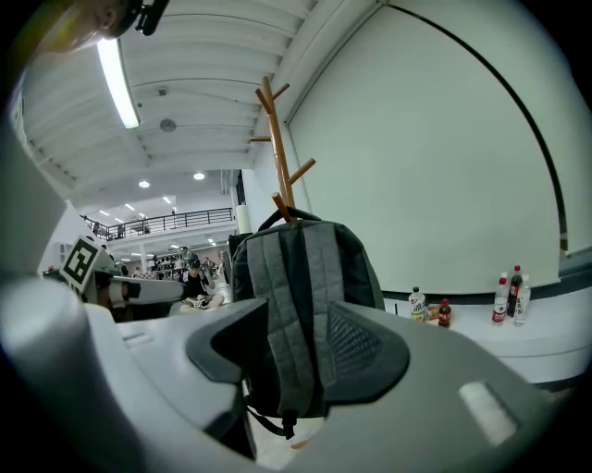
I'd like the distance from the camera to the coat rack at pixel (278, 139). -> 37.8 centimeters
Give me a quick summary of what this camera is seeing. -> A fisheye view past pale gripper jaws with dark pads shows a grey and black backpack by a wooden coat stand, with drink bottles on a white surface to the right and people in a large hall behind.
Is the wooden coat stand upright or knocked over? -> Upright.
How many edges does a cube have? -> A cube has twelve edges.
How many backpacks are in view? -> There is one backpack.
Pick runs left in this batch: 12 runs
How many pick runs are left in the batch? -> There are 12 runs left.
